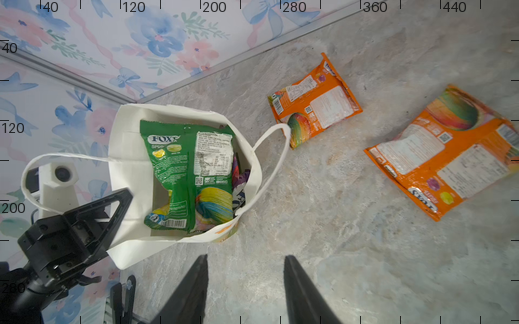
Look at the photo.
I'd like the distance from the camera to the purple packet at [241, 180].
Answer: Approximately 27.4 cm.
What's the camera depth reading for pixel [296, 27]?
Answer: Approximately 46.1 cm.
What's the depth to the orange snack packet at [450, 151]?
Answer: Approximately 25.5 cm.
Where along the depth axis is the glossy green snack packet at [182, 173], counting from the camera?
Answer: Approximately 23.9 cm.
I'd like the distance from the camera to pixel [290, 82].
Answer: Approximately 43.3 cm.
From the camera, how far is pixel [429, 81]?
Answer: Approximately 30.5 cm.
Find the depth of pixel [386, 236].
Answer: Approximately 30.4 cm.
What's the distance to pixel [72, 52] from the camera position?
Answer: Approximately 54.2 cm.
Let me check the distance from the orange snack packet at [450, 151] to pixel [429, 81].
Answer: Approximately 12.4 cm.
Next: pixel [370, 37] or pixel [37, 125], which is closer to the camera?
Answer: Pixel [370, 37].
